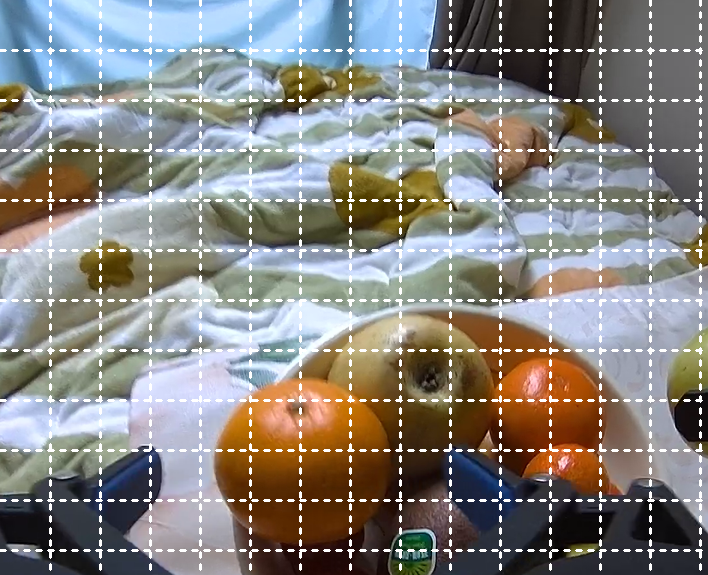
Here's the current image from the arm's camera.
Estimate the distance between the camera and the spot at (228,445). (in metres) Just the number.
0.136

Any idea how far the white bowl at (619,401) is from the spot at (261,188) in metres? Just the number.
0.507

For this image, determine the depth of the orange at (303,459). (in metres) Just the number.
0.130

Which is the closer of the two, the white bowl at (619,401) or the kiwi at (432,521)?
kiwi

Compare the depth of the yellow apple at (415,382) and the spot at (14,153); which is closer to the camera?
yellow apple at (415,382)

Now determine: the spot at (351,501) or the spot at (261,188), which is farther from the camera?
spot at (261,188)

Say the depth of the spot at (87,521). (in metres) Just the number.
0.069

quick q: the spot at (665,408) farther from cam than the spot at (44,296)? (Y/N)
N.

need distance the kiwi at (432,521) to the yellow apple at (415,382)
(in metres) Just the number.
0.051

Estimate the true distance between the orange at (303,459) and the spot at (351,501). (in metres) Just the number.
0.021

